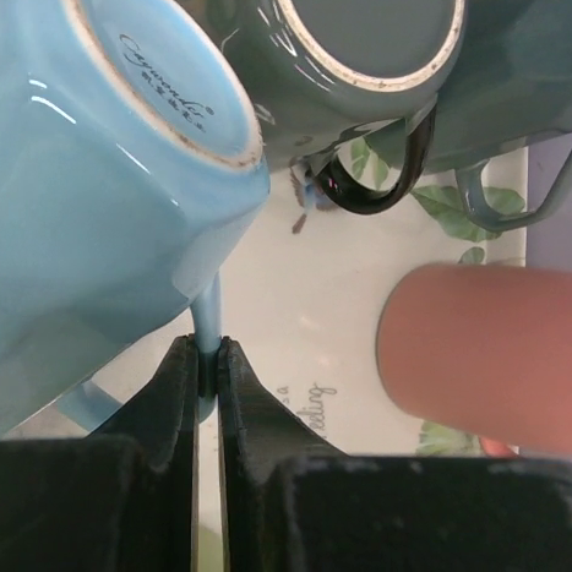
[request] If a ripple spread out evenly in all directions from the camera, which object would it pass first, the pink mug seen at <541, 358> or the light blue mug seen at <30, 189>?
[reply] The light blue mug.
[request] Suppose a check flags an error unless the pink mug seen at <541, 358> sits left of the gripper from the camera's view. Would the check pass?
[reply] No.
[request] Of the light blue mug seen at <30, 189> and the pink mug seen at <541, 358>, is the light blue mug seen at <30, 189> the one that isn't nearer the camera?
[reply] No.
[request] From the camera's point of view, which way should the gripper move to get away from the pink mug seen at <541, 358>, left or right?
[reply] Left.
